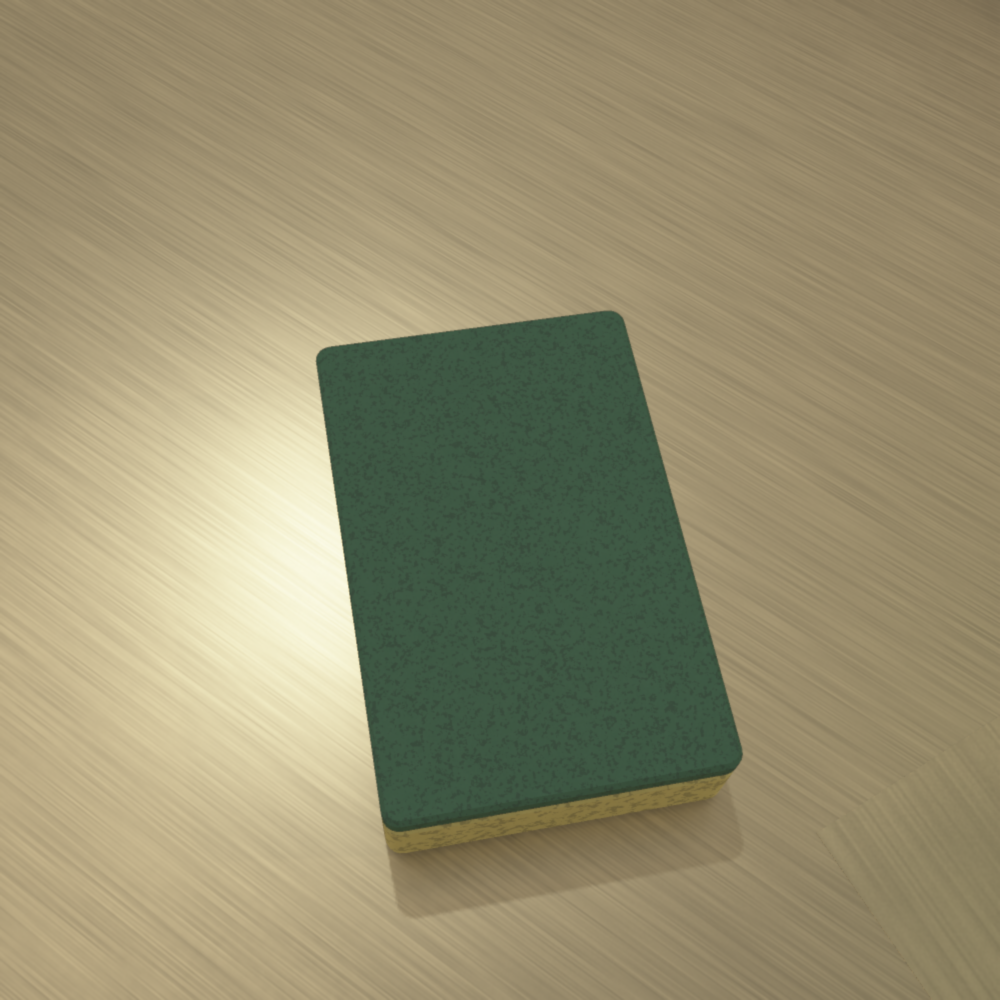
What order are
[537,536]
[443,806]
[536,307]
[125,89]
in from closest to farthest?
1. [443,806]
2. [537,536]
3. [536,307]
4. [125,89]

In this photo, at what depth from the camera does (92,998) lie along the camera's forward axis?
259 mm

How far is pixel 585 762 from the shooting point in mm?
258

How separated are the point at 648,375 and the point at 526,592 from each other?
84 millimetres

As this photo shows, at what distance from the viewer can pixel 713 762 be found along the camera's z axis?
259mm

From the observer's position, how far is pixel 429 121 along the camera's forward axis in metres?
0.369

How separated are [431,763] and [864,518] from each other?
12.8cm

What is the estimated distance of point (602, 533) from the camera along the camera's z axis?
28.1 centimetres

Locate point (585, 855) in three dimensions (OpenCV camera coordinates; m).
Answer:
(0.018, 0.076, 0.276)

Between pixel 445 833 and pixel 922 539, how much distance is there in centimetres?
13.7

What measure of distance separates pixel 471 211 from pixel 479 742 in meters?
0.160

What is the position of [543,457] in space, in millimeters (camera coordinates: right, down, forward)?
(10, -10, 290)

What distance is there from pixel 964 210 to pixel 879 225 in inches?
1.01

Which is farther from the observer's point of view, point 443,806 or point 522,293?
point 522,293

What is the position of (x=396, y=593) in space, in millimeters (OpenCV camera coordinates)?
(-22, 20, 273)

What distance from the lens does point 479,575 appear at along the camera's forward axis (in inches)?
10.85

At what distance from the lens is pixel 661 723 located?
0.262m

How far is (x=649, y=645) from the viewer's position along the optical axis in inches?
10.63

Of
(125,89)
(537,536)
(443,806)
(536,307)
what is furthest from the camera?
(125,89)

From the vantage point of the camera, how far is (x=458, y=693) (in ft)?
0.865

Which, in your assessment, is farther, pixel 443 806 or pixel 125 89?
pixel 125 89

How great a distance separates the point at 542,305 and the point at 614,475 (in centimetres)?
7.1
